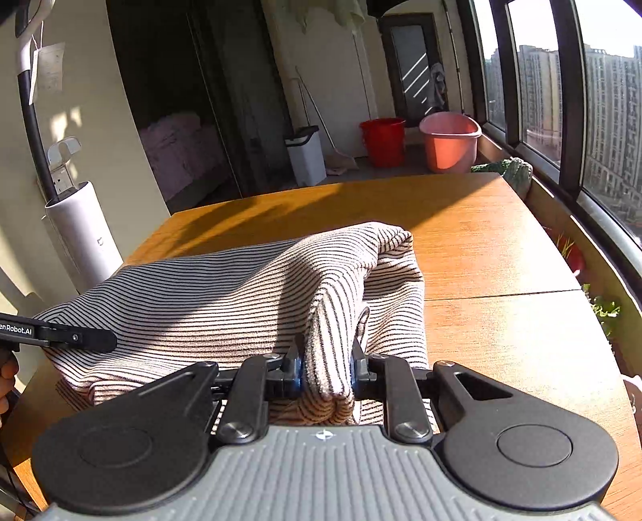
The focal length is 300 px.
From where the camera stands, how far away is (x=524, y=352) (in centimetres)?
16.0

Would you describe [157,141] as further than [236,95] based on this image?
Yes

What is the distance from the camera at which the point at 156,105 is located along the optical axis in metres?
1.50

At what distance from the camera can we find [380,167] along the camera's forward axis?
6.671 feet

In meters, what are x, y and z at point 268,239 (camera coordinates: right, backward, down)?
(-0.070, -0.353, -0.040)

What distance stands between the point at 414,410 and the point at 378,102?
7.974 ft

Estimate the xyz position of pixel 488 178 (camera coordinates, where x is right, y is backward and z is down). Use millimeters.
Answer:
(235, -373, -138)

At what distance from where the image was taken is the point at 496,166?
130.4cm

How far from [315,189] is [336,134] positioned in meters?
1.96

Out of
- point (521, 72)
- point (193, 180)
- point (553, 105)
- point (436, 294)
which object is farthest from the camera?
point (193, 180)

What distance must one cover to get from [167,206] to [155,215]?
41.62 inches

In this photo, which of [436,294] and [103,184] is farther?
[103,184]

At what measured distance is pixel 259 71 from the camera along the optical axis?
1.92 metres

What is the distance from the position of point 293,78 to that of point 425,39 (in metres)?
1.07

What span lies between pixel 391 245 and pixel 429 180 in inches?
10.91

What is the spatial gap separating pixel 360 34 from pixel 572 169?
1.81 m

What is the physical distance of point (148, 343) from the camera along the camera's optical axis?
0.630 ft

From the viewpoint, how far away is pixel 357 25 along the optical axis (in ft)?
4.52

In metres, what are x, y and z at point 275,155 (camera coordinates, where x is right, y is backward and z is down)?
(-0.420, -2.276, -0.962)

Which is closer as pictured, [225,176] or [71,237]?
[71,237]

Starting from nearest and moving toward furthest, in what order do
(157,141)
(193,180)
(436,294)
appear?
(436,294), (157,141), (193,180)

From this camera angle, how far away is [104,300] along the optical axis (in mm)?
210

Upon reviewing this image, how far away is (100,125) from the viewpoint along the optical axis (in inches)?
23.51
